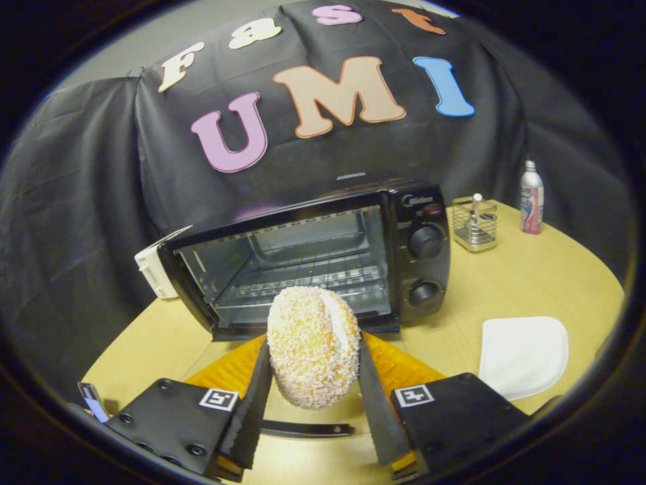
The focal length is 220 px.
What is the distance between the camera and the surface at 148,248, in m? 0.436m
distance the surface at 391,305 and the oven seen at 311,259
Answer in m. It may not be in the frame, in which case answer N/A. 0.225m
